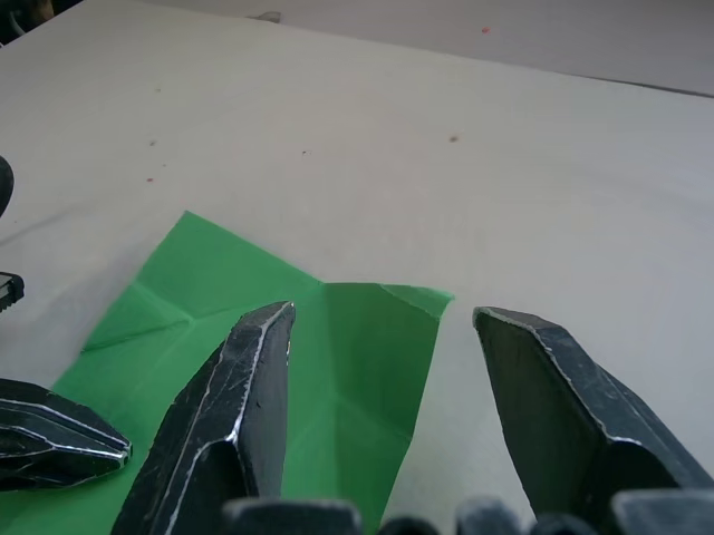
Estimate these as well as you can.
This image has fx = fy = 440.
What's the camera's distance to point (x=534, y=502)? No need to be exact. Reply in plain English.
Estimated at 76 mm.
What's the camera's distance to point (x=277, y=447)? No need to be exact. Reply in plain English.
Estimated at 78 mm.
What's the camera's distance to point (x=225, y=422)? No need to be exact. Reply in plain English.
Estimated at 61 mm.
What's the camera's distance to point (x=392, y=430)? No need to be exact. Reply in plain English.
Estimated at 123 mm.
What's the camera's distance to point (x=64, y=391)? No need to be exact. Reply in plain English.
Estimated at 171 mm.
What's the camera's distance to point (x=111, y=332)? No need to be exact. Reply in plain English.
Estimated at 184 mm.
